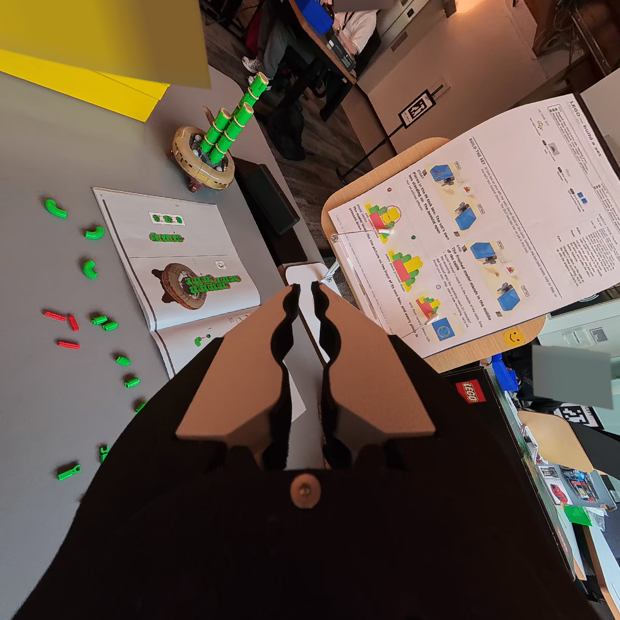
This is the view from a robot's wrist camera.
### I want the one farther from the camera, the open instruction booklet at (174,255) or the grey table at (50,386).
the open instruction booklet

### What distance separates the printed sheet at (470,234) from the camera?
about 0.385 metres

### In this picture, how far from the camera is point (281,5)?
about 1.692 metres

